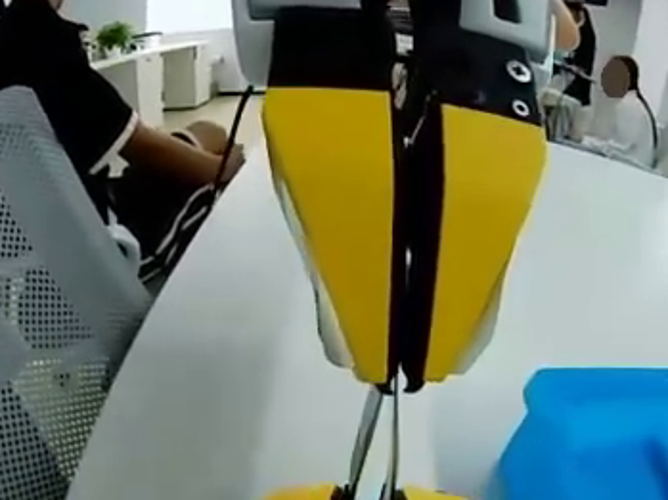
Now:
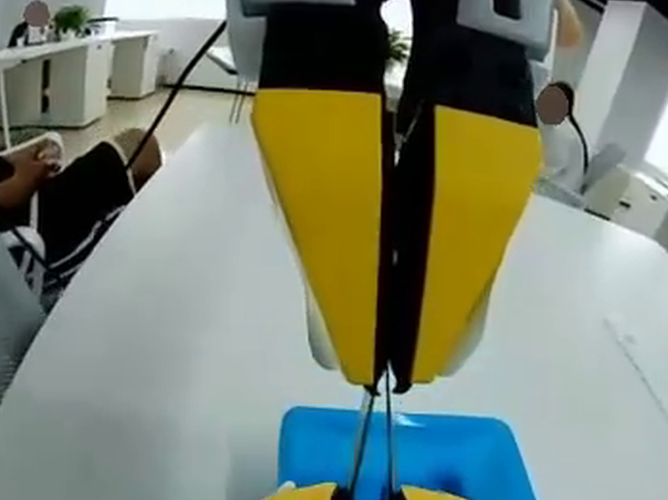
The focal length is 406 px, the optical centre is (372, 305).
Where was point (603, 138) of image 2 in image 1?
[665, 111]
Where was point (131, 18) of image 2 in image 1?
[176, 30]
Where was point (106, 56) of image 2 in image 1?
[156, 69]
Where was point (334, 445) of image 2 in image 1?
[567, 416]
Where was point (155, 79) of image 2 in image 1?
[209, 88]
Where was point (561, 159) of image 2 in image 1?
[629, 135]
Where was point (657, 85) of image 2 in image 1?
out of view
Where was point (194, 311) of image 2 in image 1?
hidden
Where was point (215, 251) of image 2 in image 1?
hidden
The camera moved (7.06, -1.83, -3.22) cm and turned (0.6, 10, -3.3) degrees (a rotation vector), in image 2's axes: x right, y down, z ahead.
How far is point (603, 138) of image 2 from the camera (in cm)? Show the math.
In image 1: (665, 111)
Lens distortion: too large to triangulate
Depth ≈ 342.0 cm
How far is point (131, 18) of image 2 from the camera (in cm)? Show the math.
In image 1: (176, 30)
Lens distortion: too large to triangulate
Depth ≈ 300.0 cm
